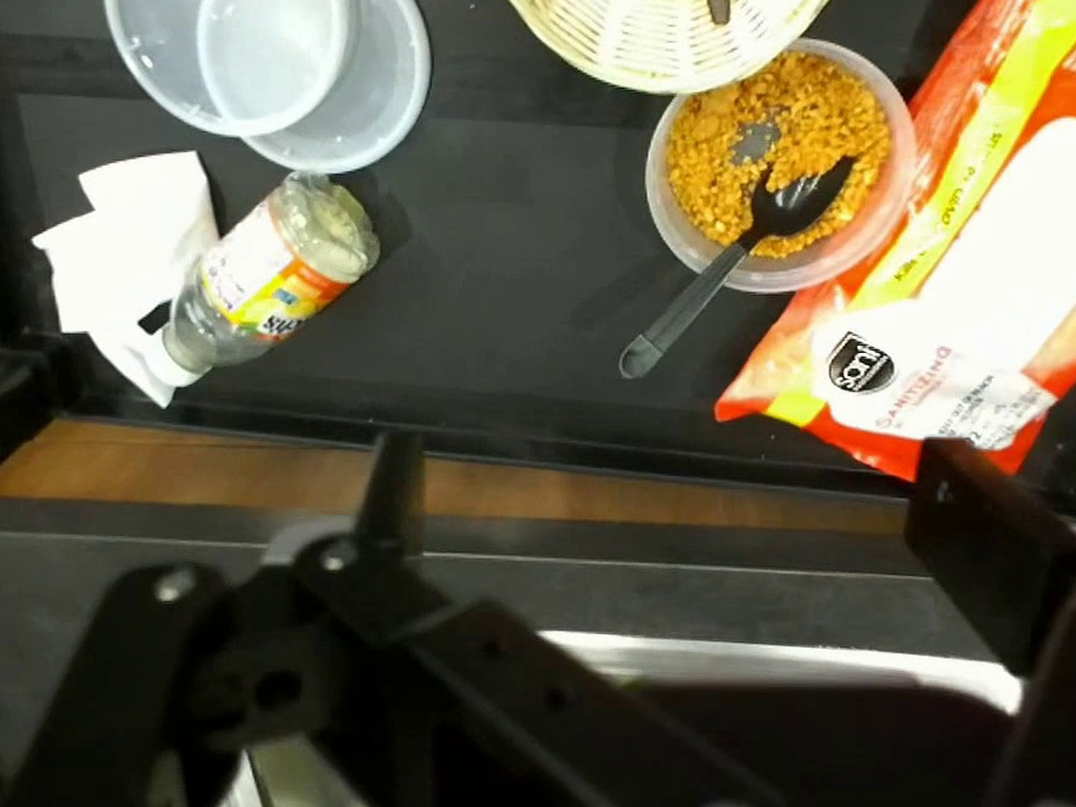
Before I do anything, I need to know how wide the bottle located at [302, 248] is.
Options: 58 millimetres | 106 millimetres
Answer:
58 millimetres
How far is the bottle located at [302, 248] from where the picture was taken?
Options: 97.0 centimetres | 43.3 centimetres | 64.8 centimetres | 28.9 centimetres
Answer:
43.3 centimetres
